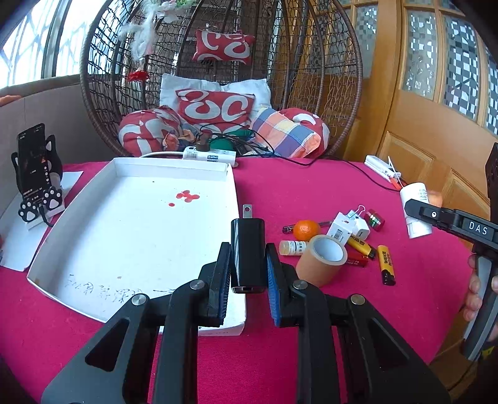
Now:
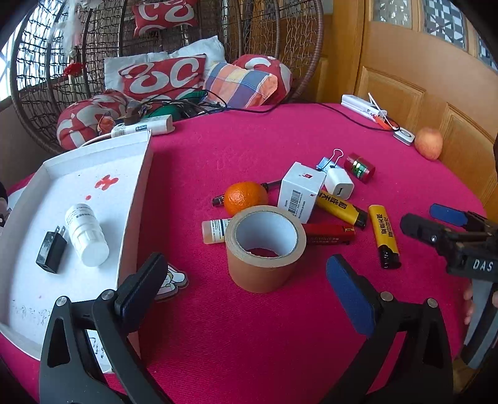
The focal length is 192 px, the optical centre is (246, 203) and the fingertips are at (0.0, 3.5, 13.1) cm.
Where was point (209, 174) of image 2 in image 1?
[273, 209]
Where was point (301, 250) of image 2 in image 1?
[344, 260]
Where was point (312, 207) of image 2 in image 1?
[346, 241]
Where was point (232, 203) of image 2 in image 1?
[302, 232]
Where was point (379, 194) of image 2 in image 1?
[386, 239]
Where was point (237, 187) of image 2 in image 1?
[305, 222]
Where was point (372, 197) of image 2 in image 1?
[381, 240]
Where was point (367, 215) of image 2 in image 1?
[376, 251]
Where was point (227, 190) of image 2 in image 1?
[297, 223]
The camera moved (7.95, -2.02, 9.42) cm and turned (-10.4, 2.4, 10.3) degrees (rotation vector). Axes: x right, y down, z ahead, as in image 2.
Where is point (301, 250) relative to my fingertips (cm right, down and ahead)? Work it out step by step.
In image 1: (344, 260)
Lens distortion: too large to triangulate
Estimated depth ≈ 11.1 cm
Right of the camera ≈ 3.3 cm
Down from the camera ≈ 2.9 cm
Offset = (right, down, depth) - fingertips = (3.3, 2.9, 11.1) - (0.0, 3.5, 13.1) = (3.3, -0.6, -2.0) cm
Would closing now pinch that exact spot? maybe
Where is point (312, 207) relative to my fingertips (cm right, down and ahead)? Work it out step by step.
In image 1: (346, 241)
Lens distortion: too large to triangulate
Estimated depth ≈ 15.7 cm
Right of the camera ≈ 5.7 cm
Down from the camera ≈ 0.4 cm
Offset = (right, down, depth) - fingertips = (5.7, 0.4, 15.7) - (0.0, 3.5, 13.1) = (5.7, -3.1, 2.6) cm
Would closing now pinch that exact spot? no
